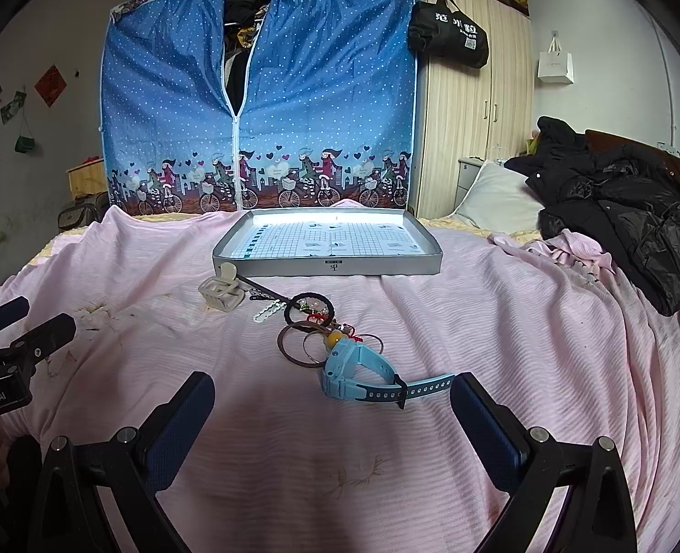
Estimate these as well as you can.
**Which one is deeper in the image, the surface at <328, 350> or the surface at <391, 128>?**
surface at <391, 128>

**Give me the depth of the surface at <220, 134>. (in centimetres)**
101.3

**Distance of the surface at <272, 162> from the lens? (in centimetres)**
109.5

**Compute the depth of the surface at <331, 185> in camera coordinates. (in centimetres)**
117.6

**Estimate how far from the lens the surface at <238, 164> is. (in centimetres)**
108.1

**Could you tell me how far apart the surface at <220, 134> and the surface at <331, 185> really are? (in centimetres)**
53.5

